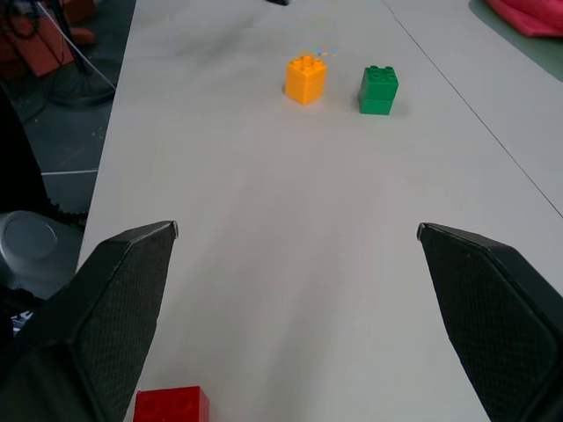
### How far does the camera sit from the red cube at [171, 404]? Measure in centimetres.
16.3 centimeters

### What's the camera's distance to point [87, 290]? Measure in centimetres.
6.0 centimeters

### Depth reading at point [354, 105]? Measure in centimetres.
37.9 centimeters

